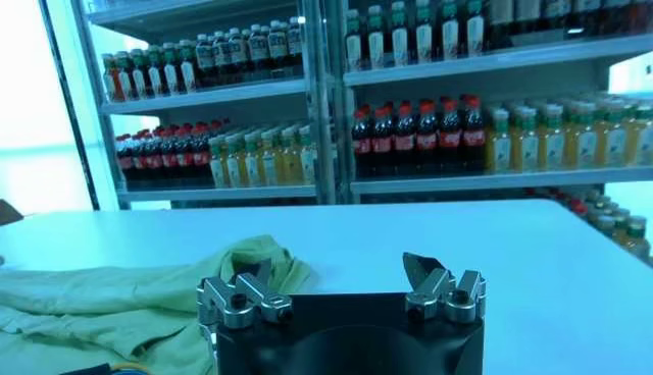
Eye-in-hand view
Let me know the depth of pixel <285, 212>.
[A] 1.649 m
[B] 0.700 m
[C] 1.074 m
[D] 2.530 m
B
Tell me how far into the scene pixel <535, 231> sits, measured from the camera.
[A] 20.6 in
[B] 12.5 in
A
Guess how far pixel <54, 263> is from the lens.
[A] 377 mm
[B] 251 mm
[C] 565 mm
C
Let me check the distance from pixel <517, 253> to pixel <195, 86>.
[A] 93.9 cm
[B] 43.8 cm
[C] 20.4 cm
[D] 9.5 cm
A
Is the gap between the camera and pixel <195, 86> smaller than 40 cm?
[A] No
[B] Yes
A
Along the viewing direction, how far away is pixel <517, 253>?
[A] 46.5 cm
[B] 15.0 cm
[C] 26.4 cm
A
